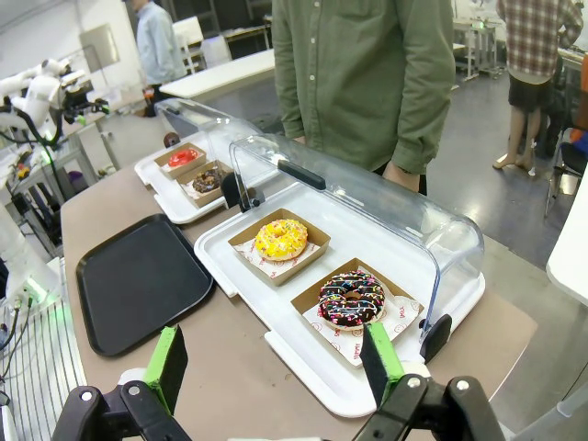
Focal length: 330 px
At what distance from the camera does the yellow donut near <279, 239> appear? [cm] Round it. Spell it out. fifty-seven centimetres
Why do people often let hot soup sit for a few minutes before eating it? So it doesn't burn their mouth
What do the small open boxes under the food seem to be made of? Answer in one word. Cardboard
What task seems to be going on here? It looks like donuts are being moved between the covered display trays and the empty black tray.
From the camera's point of view, how much farther is pixel <107, 69> than the tray near <138, 277>? [cm] Round it. Spell it out. three hundred forty-seven centimetres
how about pixel <22, 254>, is it farther than 30 centimetres from the camera
Yes or no? yes
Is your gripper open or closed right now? Your gripper is open, with its two fingers spread wide apart.
